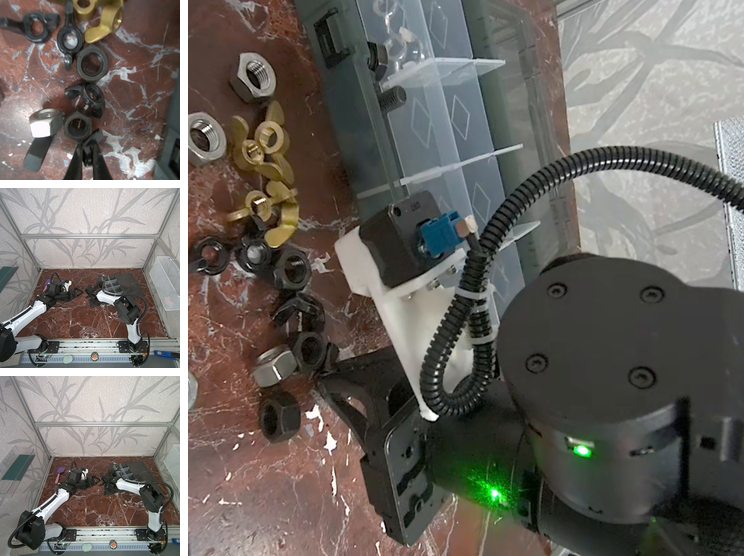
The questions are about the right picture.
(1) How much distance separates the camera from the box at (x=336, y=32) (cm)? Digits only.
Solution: 28.6
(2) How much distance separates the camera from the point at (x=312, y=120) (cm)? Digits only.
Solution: 30.9
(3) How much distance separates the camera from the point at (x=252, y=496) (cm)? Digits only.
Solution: 24.2
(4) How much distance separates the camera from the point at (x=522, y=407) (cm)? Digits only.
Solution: 13.0
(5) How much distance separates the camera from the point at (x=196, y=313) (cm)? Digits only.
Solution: 22.7
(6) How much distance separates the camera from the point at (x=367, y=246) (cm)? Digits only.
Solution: 20.0
